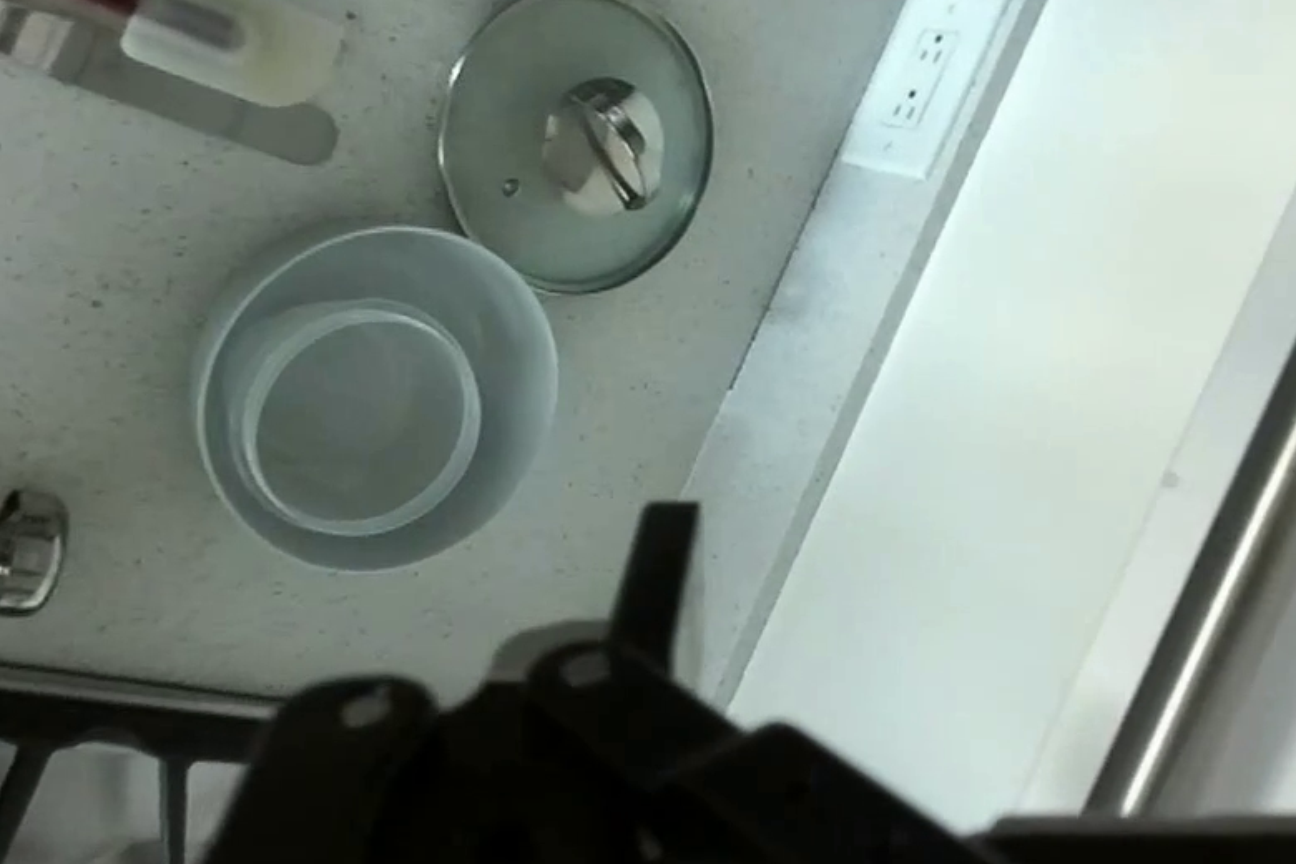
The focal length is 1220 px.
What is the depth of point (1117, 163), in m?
0.693
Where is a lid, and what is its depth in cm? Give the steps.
Pixel: (574, 130)
Opposite edges: (468, 48), (688, 222)
Apparent size = sqrt((688 - 468)^2 + (222 - 48)^2) = 280 px
Actual size ≈ 16.7 cm
Distance from the camera = focal length * actual size / apparent size = 1220 * 16.7 / 280 = 72.8 cm
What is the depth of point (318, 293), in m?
0.578
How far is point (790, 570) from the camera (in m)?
0.775
